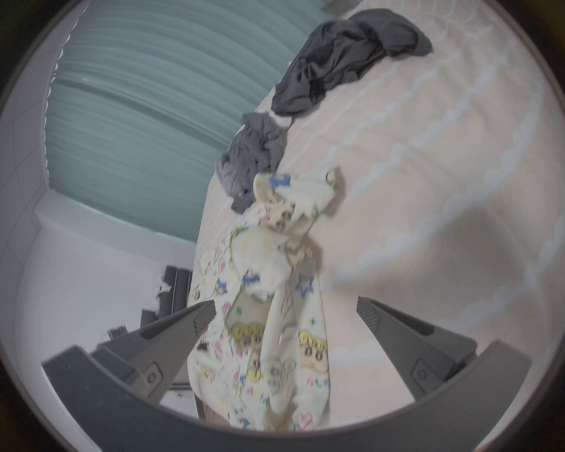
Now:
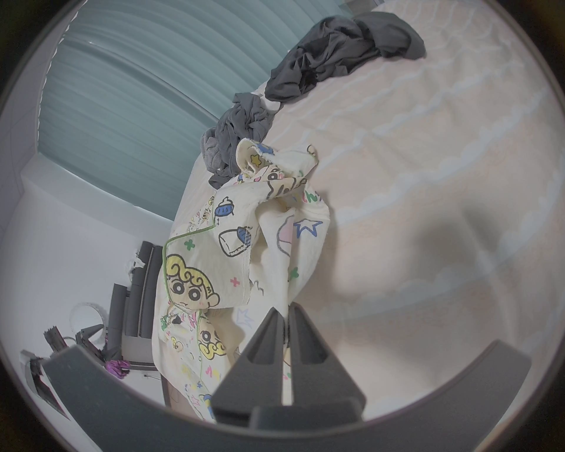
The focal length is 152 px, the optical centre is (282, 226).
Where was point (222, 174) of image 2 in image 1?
[244, 199]
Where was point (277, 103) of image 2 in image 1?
[288, 118]
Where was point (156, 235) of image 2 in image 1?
[178, 257]
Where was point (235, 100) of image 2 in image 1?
[244, 121]
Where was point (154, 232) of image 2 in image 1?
[176, 255]
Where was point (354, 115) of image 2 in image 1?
[382, 126]
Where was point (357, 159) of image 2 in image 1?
[400, 179]
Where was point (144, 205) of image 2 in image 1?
[164, 231]
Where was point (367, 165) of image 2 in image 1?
[413, 187]
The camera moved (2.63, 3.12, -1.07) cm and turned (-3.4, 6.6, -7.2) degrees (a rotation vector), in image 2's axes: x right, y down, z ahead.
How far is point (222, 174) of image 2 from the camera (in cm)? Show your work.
Same point in image 1: (244, 199)
Lens distortion: small
Without the rotation = (244, 199) rotated by (3.4, -6.6, 7.2) degrees = (229, 183)
Shift in y = 183 − 174 = 9 px, too small to triangulate
Depth ≈ 33.8 cm
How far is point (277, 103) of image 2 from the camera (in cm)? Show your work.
Same point in image 1: (288, 118)
Lens distortion: too large to triangulate
Depth ≈ 32.6 cm
